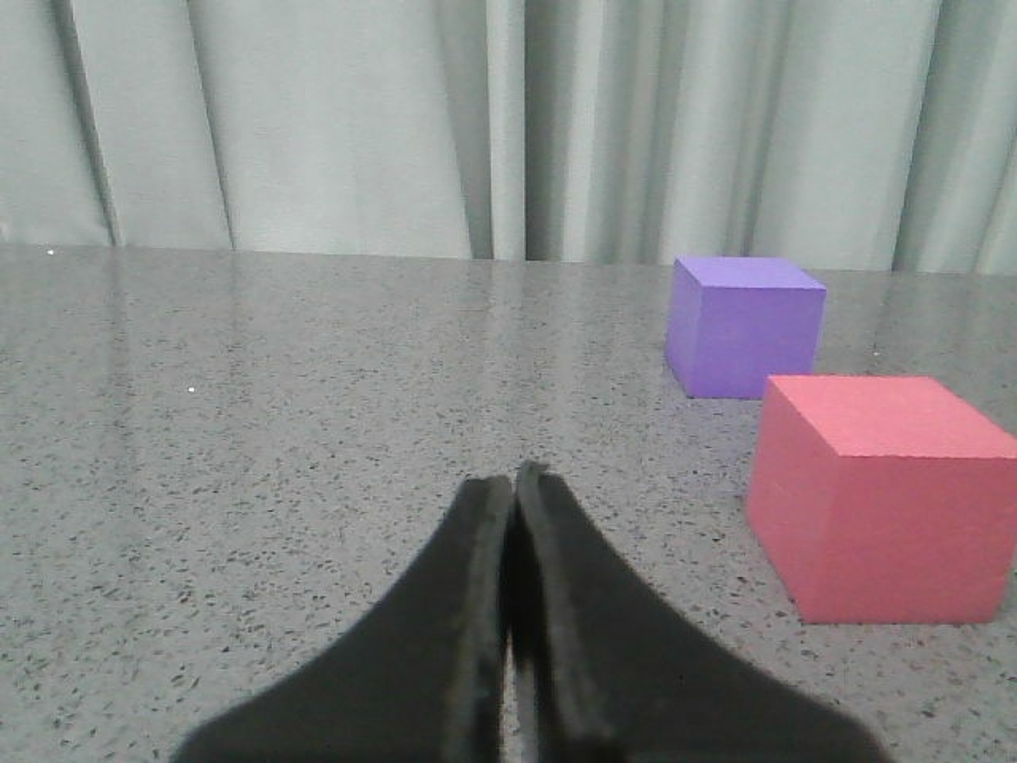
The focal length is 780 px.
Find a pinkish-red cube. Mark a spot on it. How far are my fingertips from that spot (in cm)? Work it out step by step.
Where the fingertips would meet: pixel (507, 571), depth ≈ 11.6 cm
Pinkish-red cube: pixel (881, 504), depth ≈ 22.9 cm
Ahead = object depth − fingertip depth = 22.9 − 11.6 = 11.3 cm
Right of the fingertips ≈ 10.8 cm
Down from the fingertips ≈ 1.2 cm
Total distance = √(ahead² + right² + down²) = √(11.3² + 10.8² + 1.2²) = 15.7 cm
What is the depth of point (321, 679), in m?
0.06
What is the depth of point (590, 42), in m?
0.59
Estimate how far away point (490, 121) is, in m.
0.62
